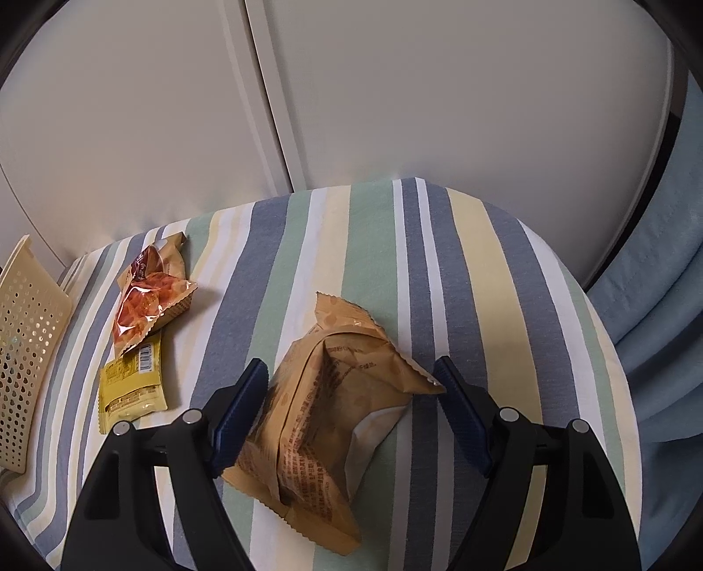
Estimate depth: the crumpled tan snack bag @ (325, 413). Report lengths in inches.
3.5 in.
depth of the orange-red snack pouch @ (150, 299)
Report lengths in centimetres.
12.6 cm.
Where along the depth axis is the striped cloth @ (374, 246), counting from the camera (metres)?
0.163 m.
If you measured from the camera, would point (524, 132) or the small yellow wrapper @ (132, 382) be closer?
The small yellow wrapper @ (132, 382).
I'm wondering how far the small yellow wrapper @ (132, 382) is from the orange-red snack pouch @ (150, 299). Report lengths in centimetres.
5.1 cm.
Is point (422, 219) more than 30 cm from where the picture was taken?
Nope.
